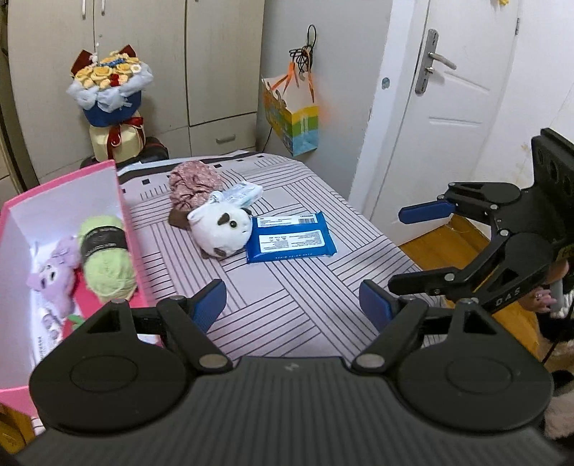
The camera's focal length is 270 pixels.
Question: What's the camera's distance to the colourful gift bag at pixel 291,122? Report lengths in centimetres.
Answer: about 81.1 cm

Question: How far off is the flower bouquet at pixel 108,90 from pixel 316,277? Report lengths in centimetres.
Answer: about 71.0 cm

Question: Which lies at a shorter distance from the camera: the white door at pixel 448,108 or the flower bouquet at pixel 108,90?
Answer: the flower bouquet

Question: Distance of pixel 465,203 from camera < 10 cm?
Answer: no

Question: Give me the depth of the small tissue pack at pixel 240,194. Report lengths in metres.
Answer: about 0.438 m

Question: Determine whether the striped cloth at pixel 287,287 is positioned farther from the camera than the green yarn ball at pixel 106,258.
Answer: yes

